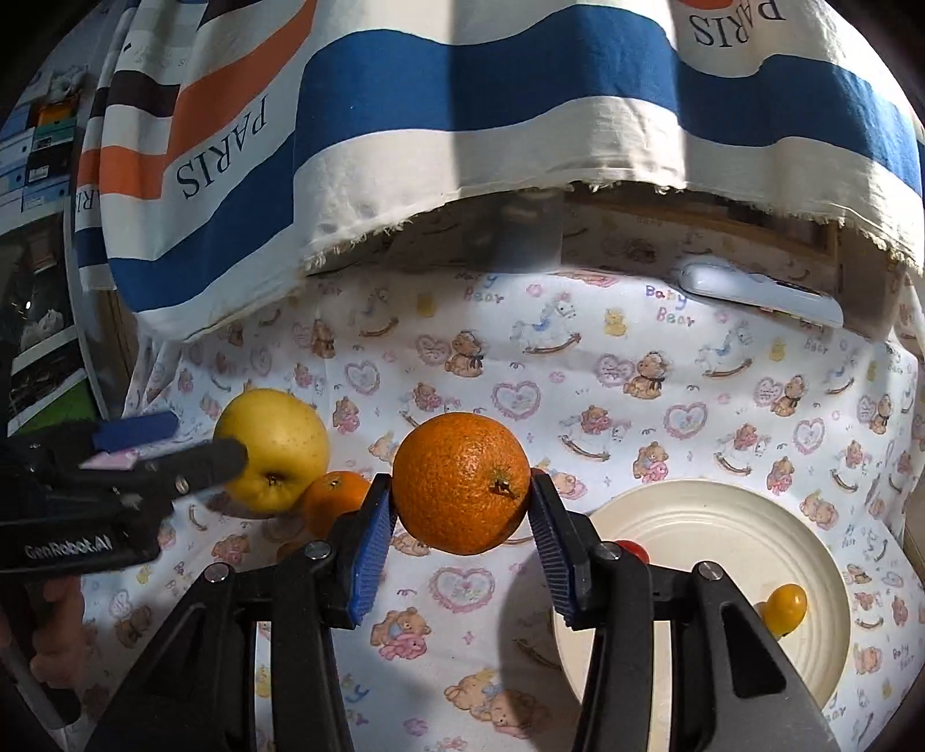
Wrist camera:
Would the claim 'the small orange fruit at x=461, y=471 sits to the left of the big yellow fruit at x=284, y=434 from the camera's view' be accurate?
No.

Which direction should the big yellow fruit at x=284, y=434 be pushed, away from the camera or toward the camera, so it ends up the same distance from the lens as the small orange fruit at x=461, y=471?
Toward the camera.

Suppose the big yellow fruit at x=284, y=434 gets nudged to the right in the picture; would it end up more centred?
Yes.

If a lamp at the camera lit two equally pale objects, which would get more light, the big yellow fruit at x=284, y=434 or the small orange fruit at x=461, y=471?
The small orange fruit.

